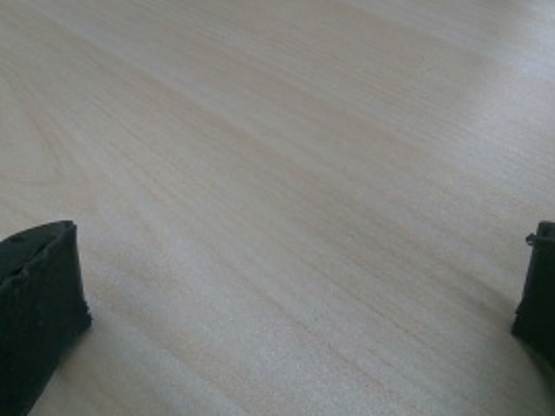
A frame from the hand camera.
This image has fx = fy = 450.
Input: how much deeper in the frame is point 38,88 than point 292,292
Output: Approximately 1.6 inches
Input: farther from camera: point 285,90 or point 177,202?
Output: Point 285,90
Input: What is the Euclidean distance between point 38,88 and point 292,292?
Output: Approximately 4.2 inches
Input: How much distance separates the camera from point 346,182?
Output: Approximately 4.8 inches
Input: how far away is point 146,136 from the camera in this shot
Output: Approximately 5.1 inches
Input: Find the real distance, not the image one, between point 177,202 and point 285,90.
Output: Approximately 2.1 inches
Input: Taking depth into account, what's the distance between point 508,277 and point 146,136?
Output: Approximately 4.0 inches
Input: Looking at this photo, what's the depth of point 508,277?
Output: Approximately 4.2 inches
